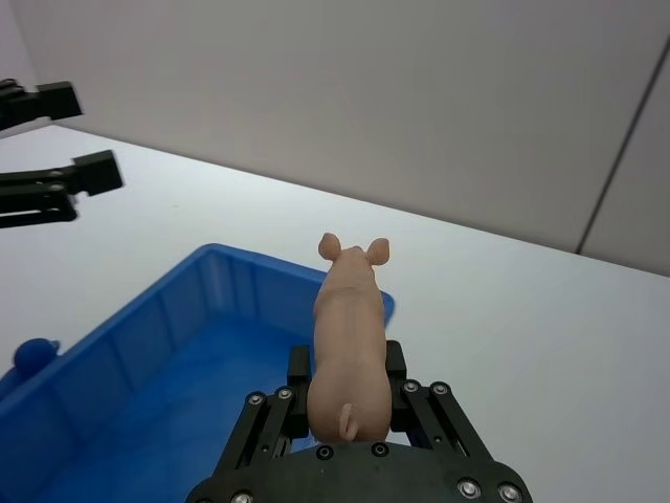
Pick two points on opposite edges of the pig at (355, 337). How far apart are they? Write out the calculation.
Actual size: about 2.7 cm
Edge pixels: (314, 337), (385, 337)
Size in pixels = 385 - 314 = 71 px
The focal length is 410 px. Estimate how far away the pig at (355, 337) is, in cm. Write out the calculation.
Depth = focal length * actual size / size in pixels = 410 * 2.7 / 71 = 15.6 cm
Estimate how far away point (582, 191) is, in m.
0.454
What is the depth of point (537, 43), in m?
0.407
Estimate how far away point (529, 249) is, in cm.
48.9
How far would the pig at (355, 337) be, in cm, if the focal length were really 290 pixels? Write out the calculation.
Depth = focal length * actual size / size in pixels = 290 * 2.7 / 71 = 11.0 cm
